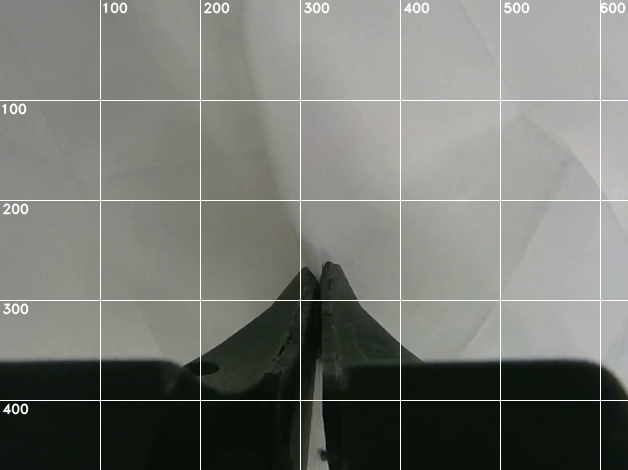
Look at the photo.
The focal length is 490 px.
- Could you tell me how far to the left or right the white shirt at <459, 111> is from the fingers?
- 1.8 in to the right
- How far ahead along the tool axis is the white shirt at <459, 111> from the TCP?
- 2.0 in
